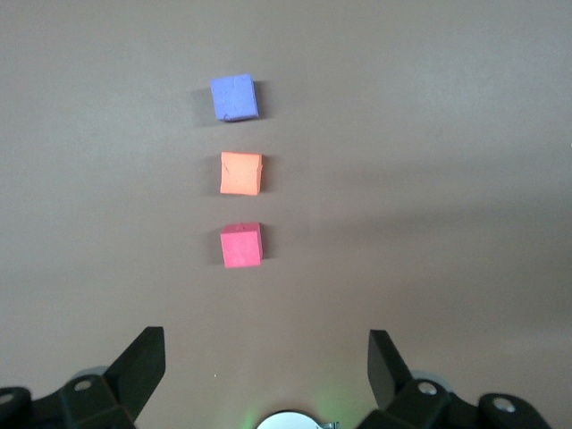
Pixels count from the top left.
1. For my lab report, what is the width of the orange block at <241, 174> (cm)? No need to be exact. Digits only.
6
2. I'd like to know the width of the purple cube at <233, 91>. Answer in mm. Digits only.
62
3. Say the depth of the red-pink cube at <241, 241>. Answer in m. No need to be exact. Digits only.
0.57
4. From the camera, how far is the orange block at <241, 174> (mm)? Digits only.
539
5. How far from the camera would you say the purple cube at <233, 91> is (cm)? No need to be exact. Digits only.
52
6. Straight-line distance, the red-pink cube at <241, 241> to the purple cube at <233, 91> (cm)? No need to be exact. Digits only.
23
